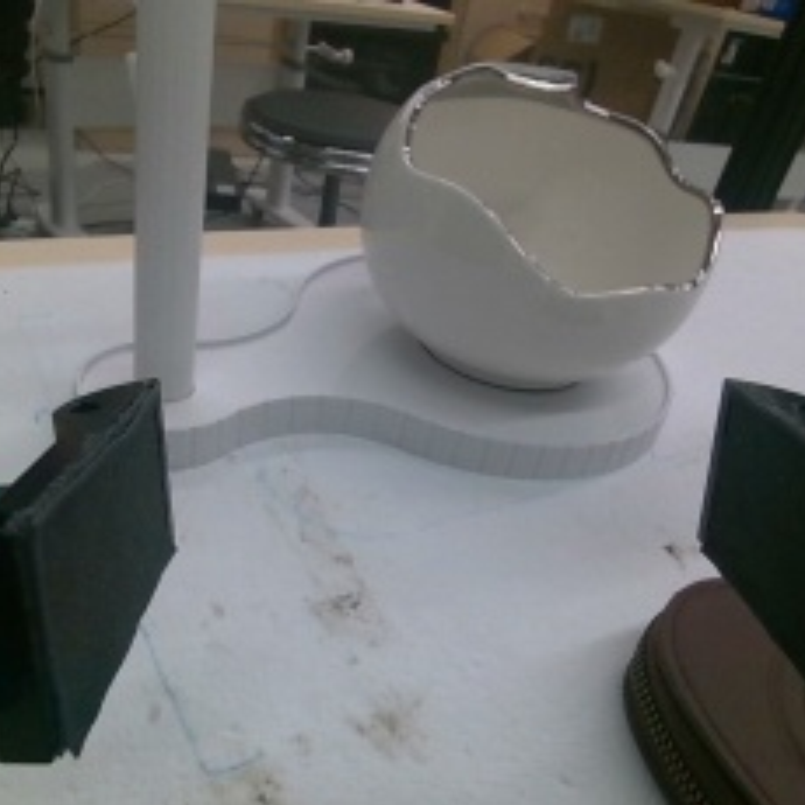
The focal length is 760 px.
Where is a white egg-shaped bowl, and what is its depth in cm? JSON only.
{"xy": [544, 232], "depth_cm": 35.6}
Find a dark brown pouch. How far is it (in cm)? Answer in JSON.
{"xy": [761, 775], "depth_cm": 16.0}
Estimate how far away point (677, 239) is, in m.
0.304
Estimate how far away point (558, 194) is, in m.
0.346
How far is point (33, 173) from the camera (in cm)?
194.7
